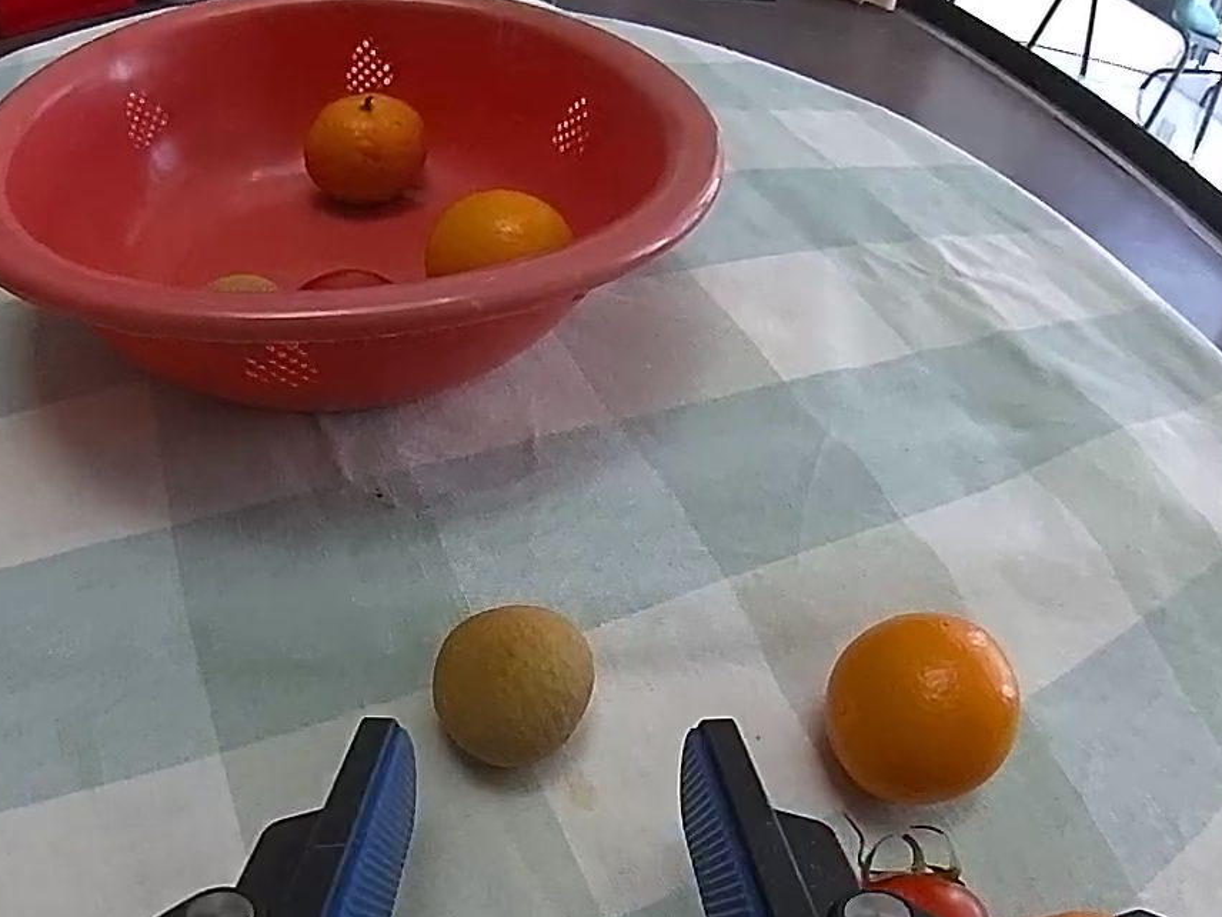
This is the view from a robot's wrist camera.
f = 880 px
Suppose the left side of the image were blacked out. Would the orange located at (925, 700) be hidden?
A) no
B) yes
A
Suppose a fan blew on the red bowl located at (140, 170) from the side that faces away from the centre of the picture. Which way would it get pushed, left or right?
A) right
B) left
A
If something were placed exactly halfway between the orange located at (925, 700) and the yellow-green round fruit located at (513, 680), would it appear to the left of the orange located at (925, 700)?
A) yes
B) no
A
